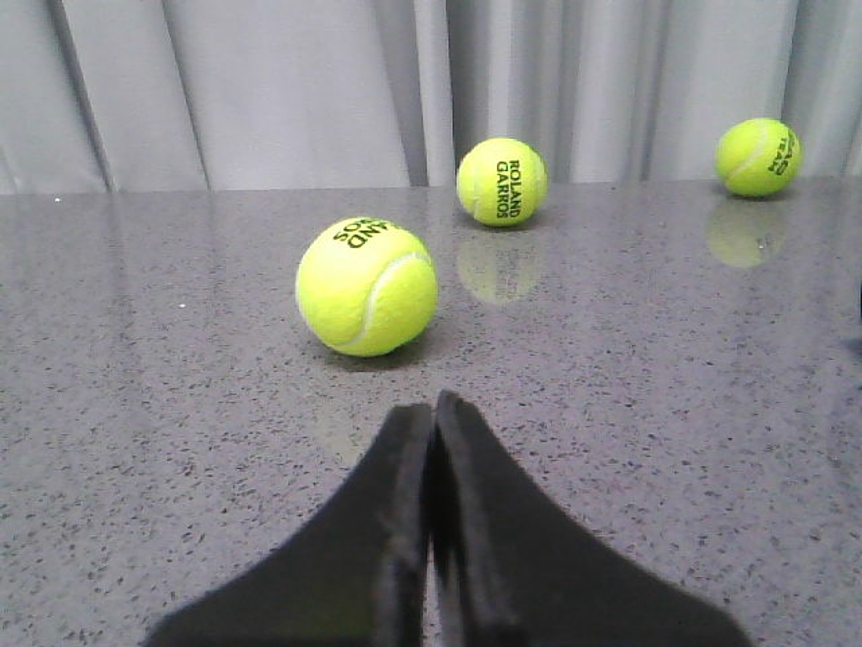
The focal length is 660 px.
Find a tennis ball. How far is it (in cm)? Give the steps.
Pixel: (367, 279)
Opposite edges: (295, 286), (435, 286)
Span in the image = 435 - 295 = 140 px
Actual span ≈ 6.6 cm
Depth = focal length × actual span / span in the image = 660 × 6.6 / 140 = 31.1 cm
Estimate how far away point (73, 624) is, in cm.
19.0
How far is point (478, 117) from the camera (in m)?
0.632
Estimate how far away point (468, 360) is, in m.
0.325
